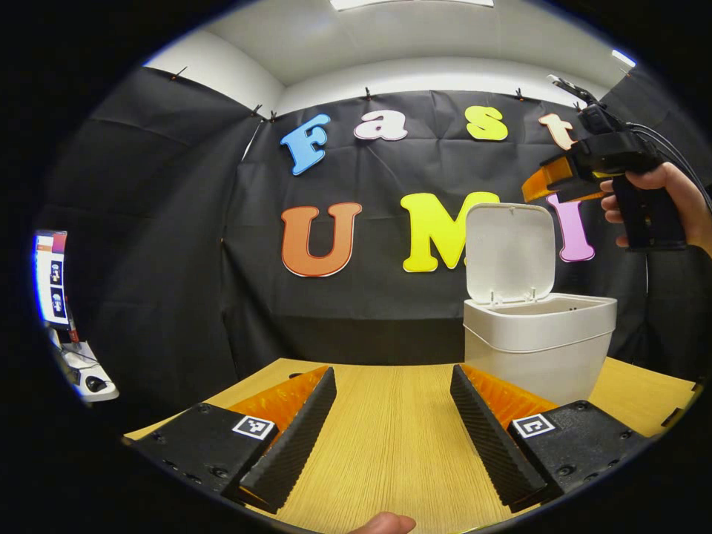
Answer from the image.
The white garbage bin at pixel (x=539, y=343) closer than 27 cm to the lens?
yes

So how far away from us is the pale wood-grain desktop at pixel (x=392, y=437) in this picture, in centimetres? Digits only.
29

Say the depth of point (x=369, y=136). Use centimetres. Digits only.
80

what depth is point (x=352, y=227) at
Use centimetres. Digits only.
78

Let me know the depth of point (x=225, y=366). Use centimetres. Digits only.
71

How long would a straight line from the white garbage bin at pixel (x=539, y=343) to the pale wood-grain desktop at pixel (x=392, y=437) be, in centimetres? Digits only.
29

